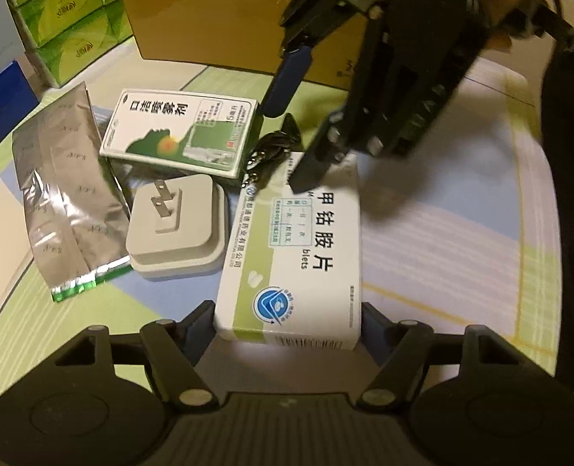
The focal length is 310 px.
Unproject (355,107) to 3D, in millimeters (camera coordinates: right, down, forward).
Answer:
(28, -52, 121)

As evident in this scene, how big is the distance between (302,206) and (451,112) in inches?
8.13

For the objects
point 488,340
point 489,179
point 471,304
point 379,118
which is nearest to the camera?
point 488,340

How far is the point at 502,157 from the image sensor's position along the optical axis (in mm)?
230

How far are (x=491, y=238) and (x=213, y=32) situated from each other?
31.6 cm

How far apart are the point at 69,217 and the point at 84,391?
0.570ft

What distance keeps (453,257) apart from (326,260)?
0.093 m

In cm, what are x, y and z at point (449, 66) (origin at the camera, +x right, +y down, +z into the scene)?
(5.7, -5.9, 8.9)

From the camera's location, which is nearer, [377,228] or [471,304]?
[471,304]

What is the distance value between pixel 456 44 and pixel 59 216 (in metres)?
0.245

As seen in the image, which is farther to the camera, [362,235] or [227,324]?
[362,235]

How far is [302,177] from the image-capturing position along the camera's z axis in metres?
0.171

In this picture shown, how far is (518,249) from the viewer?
183mm

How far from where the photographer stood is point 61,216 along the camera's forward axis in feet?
0.588

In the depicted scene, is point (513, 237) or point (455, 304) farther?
point (513, 237)

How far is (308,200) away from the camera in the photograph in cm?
17.9

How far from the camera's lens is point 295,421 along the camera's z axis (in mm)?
53

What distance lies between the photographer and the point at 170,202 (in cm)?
18.4

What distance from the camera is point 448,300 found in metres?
0.170

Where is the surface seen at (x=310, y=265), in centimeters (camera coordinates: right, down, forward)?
(1.2, 1.6, 15.7)

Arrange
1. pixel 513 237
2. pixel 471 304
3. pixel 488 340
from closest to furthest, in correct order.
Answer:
pixel 488 340 → pixel 471 304 → pixel 513 237

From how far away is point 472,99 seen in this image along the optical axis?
0.278 meters

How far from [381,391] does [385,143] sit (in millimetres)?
97
